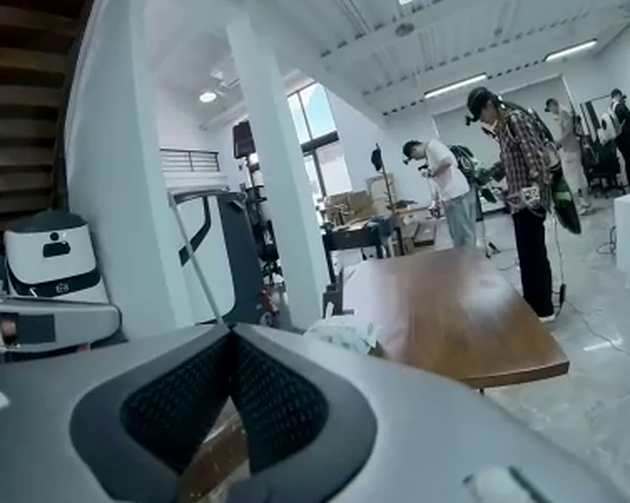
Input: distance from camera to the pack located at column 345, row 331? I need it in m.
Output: It's roughly 0.61 metres from the lens.
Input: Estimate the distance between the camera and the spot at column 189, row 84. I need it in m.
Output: Somewhere near 5.20 metres.
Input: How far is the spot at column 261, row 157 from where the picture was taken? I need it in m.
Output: 1.56 metres from the camera.
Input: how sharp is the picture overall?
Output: it's fairly soft and a bit blurry, with little fine detail in the background.
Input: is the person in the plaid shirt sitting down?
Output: no, they're standing
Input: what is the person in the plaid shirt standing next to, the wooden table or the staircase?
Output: the wooden table
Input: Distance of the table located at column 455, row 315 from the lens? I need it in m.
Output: 0.69 metres.
